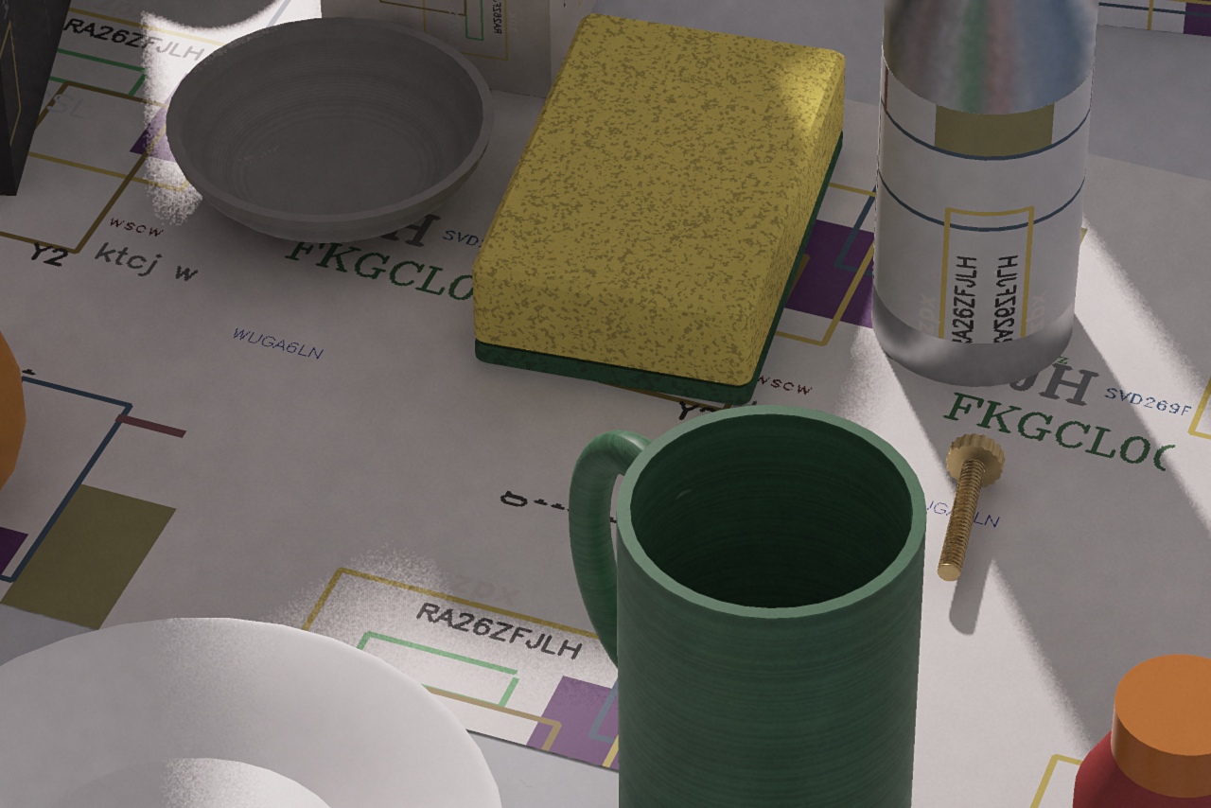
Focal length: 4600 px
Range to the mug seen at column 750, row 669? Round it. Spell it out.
Ninety-eight centimetres.
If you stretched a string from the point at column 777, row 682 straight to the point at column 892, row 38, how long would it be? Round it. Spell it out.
Twenty-two centimetres.
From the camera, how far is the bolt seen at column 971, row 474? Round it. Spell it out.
One hundred fifteen centimetres.
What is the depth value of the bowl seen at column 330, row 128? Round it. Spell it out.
One hundred twenty-seven centimetres.
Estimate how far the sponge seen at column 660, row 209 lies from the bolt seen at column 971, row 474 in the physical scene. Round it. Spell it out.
Eleven centimetres.
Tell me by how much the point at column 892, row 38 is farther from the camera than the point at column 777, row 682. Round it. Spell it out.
Fifteen centimetres.
